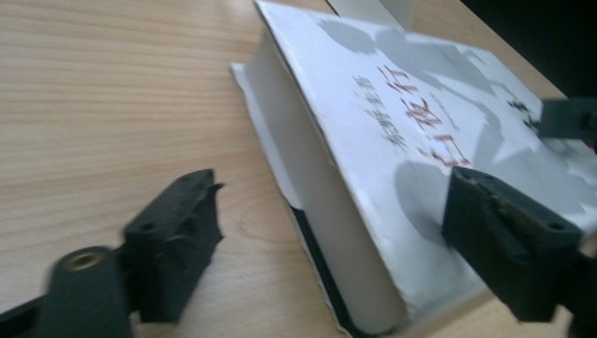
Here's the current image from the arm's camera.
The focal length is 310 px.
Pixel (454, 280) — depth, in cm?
8.4 cm.
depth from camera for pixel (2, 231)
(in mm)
90 mm.
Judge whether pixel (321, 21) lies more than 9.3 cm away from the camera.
Yep.
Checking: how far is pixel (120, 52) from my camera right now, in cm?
14.9 cm.
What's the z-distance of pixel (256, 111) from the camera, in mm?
158 mm.
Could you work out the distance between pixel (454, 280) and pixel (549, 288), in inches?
1.0 in.
